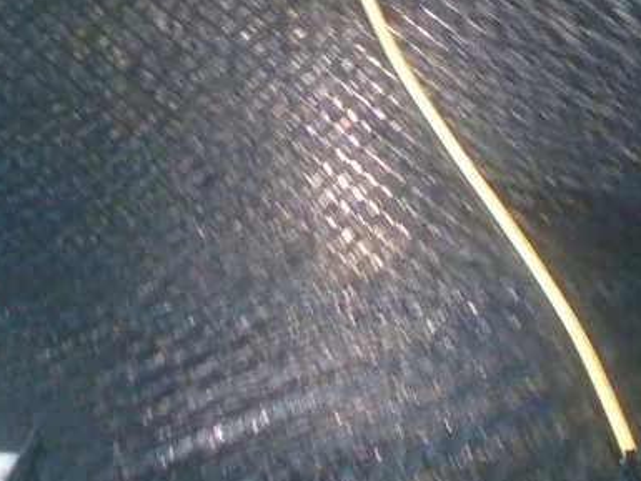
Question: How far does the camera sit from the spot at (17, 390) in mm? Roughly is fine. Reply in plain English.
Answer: The distance from the camera to the spot at (17, 390) is 417 mm.

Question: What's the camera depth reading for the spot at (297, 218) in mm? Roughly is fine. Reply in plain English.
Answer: The range from the camera to the spot at (297, 218) is 439 mm.

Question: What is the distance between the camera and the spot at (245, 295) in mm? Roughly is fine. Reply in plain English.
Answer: The spot at (245, 295) is at a depth of 428 mm.

